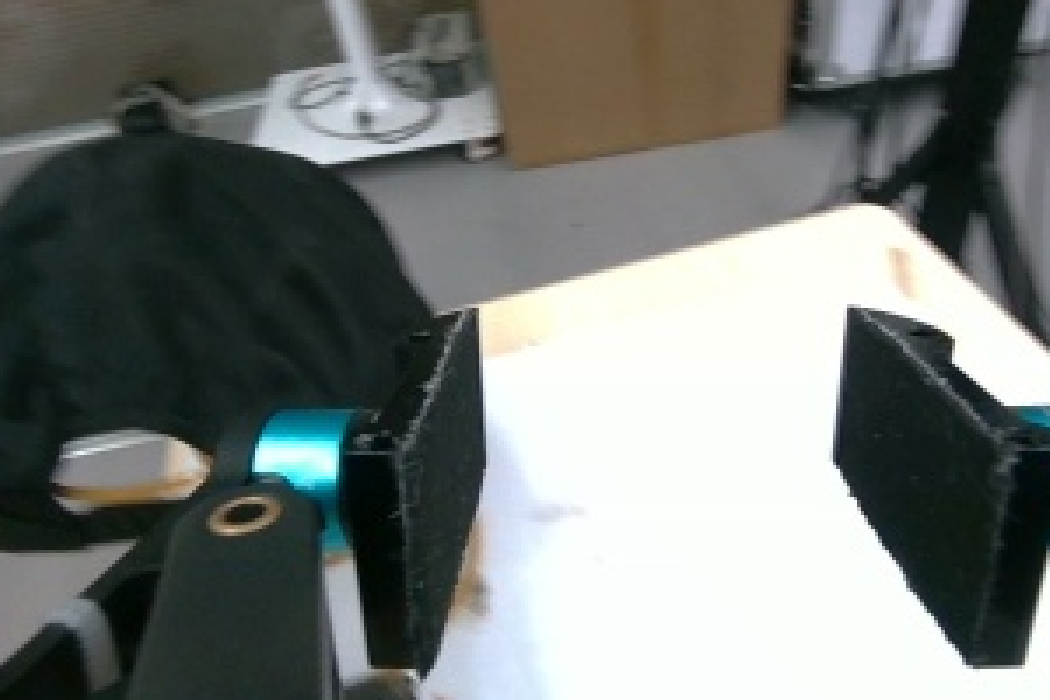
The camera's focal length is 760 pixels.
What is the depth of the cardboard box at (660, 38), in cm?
196.4
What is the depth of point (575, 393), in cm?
50.6
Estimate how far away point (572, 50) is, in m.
1.92
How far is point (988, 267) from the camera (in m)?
1.52
